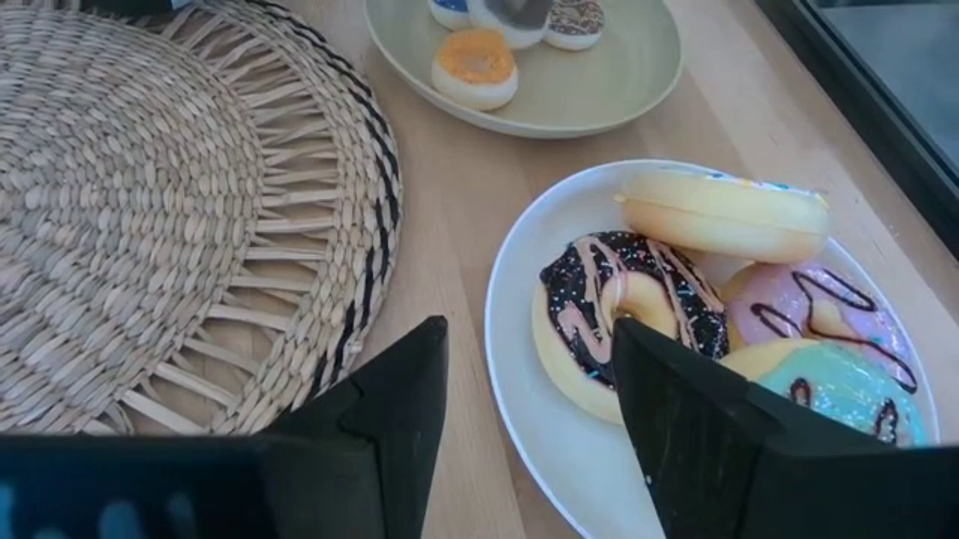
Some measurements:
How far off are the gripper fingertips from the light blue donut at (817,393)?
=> About 4.4 inches from the light blue donut at (817,393).
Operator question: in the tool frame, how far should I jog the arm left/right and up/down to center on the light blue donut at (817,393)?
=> The sideways and vertical offset from the gripper's axis to the light blue donut at (817,393) is 3.9 inches to the right and 1.5 inches down.
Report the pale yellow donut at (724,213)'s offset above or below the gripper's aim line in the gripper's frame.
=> Approximately 0.4 inches up.
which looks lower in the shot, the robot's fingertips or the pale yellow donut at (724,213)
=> The robot's fingertips are lower in the shot.
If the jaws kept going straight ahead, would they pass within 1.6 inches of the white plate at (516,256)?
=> Yes.
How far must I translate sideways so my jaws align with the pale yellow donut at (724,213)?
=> Close to 3.3 inches to the right.
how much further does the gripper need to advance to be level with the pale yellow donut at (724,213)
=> Approx. 3.3 inches.
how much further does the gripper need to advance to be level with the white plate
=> The white plate is 4.3 inches ahead.
